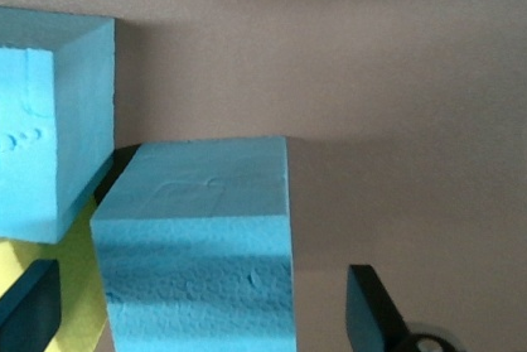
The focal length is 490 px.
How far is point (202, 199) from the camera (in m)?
0.15
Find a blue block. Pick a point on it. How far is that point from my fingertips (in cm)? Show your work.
Where the fingertips would meet: at (204, 290), depth ≈ 16.4 cm
Blue block: at (189, 228), depth ≈ 14.3 cm
Ahead = object depth - fingertip depth = 14.3 - 16.4 = -2.1 cm
Right of the fingertips ≈ -0.3 cm
Down from the fingertips ≈ -2.6 cm
Straight-line distance = sqrt(ahead^2 + right^2 + down^2) = sqrt((-2.1)^2 + (-0.3)^2 + (-2.6)^2) = 3.4 cm
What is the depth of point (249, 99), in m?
0.19
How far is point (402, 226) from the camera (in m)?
0.21
